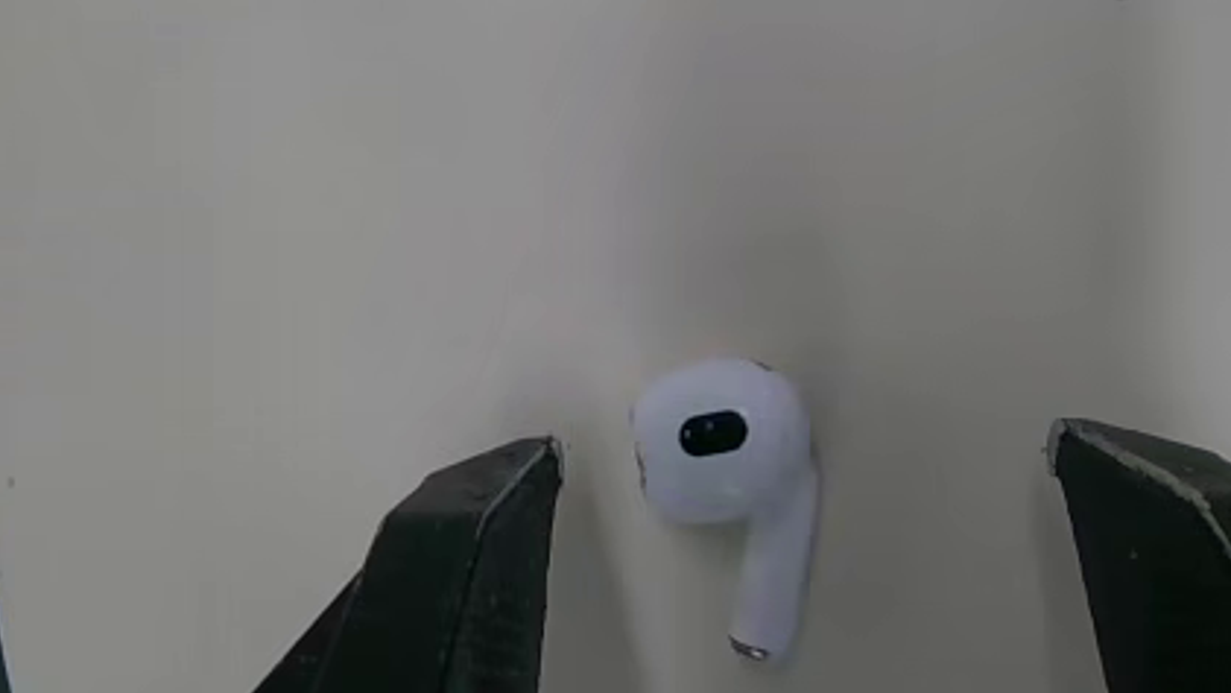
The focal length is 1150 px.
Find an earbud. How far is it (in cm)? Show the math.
Pixel: (720, 428)
Endpoints: (708, 361), (761, 660)
Size in the image = √((761 - 708)² + (660 - 361)²) = 304 px
Physical size ≈ 3.0 cm
Distance from the camera = focal length × physical size / size in the image = 1150 × 3.0 / 304 = 11.3 cm
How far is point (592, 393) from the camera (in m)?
0.108
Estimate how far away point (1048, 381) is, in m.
0.111
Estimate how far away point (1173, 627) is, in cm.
8.0
